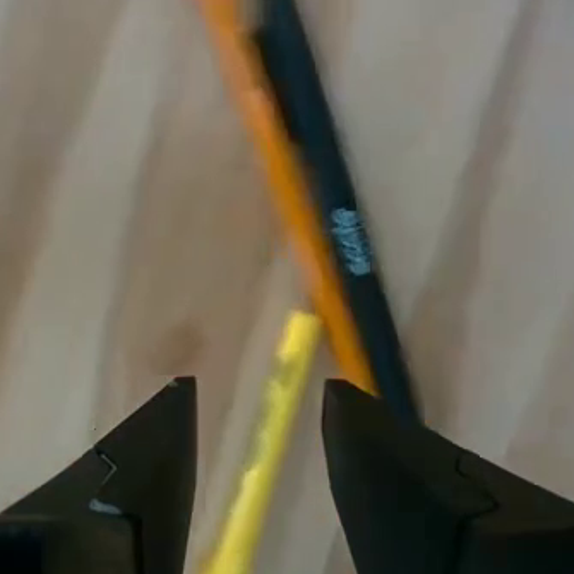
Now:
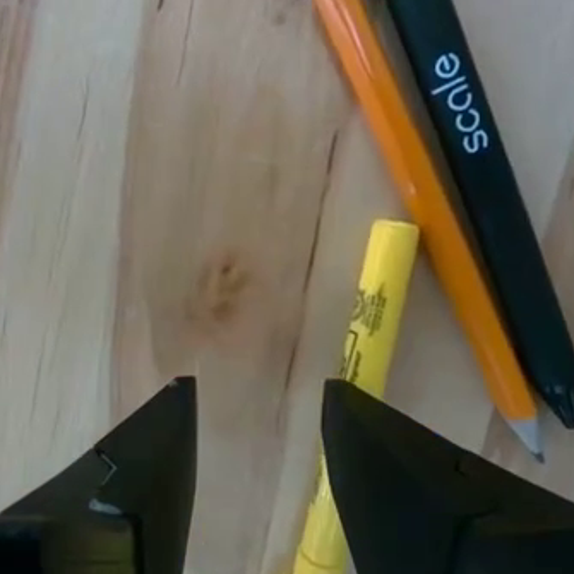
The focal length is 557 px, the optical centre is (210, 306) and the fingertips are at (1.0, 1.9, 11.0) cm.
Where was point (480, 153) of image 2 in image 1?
[361, 275]
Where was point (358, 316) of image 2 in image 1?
[275, 377]
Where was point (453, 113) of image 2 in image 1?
[343, 247]
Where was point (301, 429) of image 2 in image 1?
[226, 460]
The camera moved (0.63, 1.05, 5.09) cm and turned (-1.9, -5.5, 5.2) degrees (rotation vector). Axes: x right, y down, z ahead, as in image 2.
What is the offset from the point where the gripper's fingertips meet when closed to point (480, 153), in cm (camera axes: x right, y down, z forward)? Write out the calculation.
Same point in image 1: (361, 275)
Lens distortion: small
Corrected for the turn = (361, 275) rotated by (1.9, 5.5, -5.2) degrees = (416, 239)
Shift in y = 239 - 153 = 86 px
Pixels from centre = 239 - 306 = -67 px
Depth = (focal length * move down - pixels from centre * move ahead) / shift = (557 * 1.05 - (-67) * 5.09) / 86 = (584.85 - (-341.03)) / 86 = 925.88 / 86 = 10.8 cm
Right of the camera = (x - centre x) * depth / focal length = (480 - 210) * 10.8 / 557 = 5.2 cm
Down from the camera = (y - centre y) * depth / focal length = (153 - 306) * 10.8 / 557 = -3.0 cm
Offset = (right, down, depth) - fingertips = (5.2, -3.0, 10.8) - (1.0, 1.9, 11.0) = (4.2, -4.9, -0.2) cm
Between the fingers? no
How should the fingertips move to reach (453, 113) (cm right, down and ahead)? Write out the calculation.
Same point in image 1: (343, 247)
Lens distortion: small
Corrected for the turn = (343, 247) rotated by (1.9, 5.5, -5.2) degrees = (395, 212)
Shift in y = 212 - 113 = 99 px
Pixels from centre = 212 - 306 = -94 px
Depth = (focal length * move down - pixels from centre * move ahead) / shift = (557 * 1.05 - (-94) * 5.09) / 99 = (584.85 - (-478.46)) / 99 = 1063.31 / 99 = 10.7 cm
Right of the camera = (x - centre x) * depth / focal length = (453 - 210) * 10.7 / 557 = 4.7 cm
Down from the camera = (y - centre y) * depth / focal length = (113 - 306) * 10.7 / 557 = -3.7 cm
Offset = (right, down, depth) - fingertips = (4.7, -3.7, 10.7) - (1.0, 1.9, 11.0) = (3.7, -5.6, -0.3) cm
Between the fingers? no
